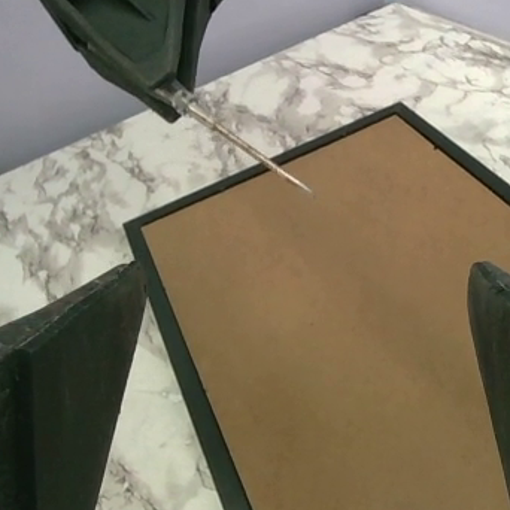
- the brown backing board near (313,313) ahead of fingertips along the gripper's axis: 16 cm
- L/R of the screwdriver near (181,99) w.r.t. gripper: left
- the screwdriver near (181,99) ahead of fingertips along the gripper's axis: 10 cm
